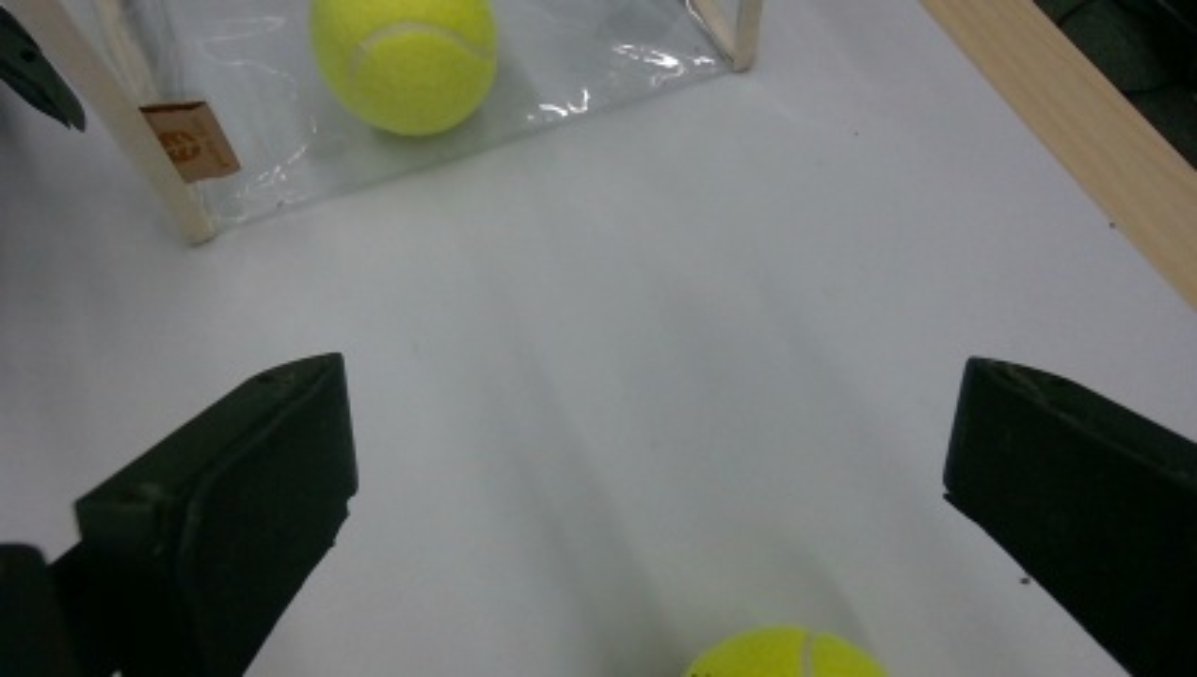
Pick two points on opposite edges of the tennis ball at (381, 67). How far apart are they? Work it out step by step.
True size ≈ 6.1 cm
Endpoints: (320, 67), (495, 67)
Size in pixels = 495 - 320 = 175 px
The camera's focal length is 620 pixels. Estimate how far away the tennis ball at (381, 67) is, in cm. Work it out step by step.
Depth = focal length · true size / size in pixels = 620 · 6.1 / 175 = 21.6 cm
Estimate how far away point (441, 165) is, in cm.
24.9
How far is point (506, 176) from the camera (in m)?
0.250
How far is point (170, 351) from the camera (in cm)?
20.9
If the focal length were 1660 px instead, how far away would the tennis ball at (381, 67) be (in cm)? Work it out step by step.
Depth = focal length · true size / size in pixels = 1660 · 6.1 / 175 = 57.9 cm
